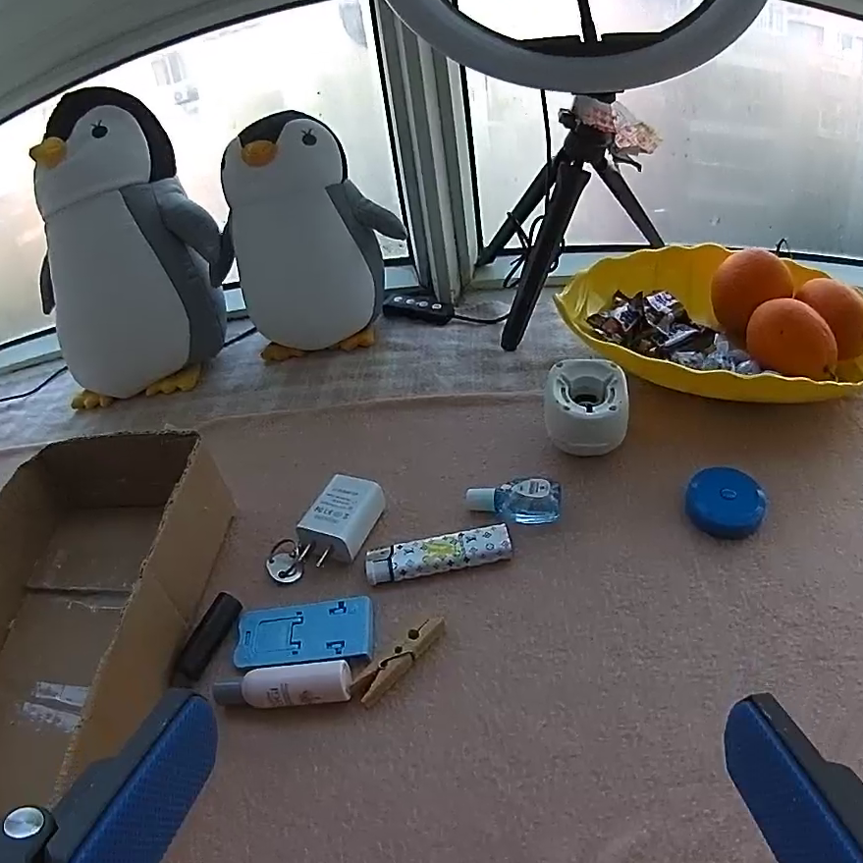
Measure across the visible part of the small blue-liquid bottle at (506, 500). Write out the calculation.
Actual size ≈ 5.5 cm
Endpoints: (466, 500), (560, 500)
Apparent size = 560 - 466 = 94 px
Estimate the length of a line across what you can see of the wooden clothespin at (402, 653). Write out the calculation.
Actual size ≈ 5.7 cm
Endpoints: (359, 694), (442, 617)
Apparent size = sqrt((442 - 359)^2 + (694 - 617)^2) = 113 px
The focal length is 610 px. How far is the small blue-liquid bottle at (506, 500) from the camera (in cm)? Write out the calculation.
Depth = focal length * actual size / apparent size = 610 * 5.5 / 94 = 35.7 cm
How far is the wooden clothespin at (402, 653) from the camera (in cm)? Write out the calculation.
Depth = focal length * actual size / apparent size = 610 * 5.7 / 113 = 30.8 cm
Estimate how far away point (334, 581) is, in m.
0.342
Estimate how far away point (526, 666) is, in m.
0.295
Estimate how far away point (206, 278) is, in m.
0.486
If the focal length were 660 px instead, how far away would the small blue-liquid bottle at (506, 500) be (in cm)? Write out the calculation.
Depth = focal length * actual size / apparent size = 660 * 5.5 / 94 = 38.6 cm
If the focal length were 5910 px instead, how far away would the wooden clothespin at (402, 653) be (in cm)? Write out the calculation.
Depth = focal length * actual size / apparent size = 5910 * 5.7 / 113 = 298.1 cm
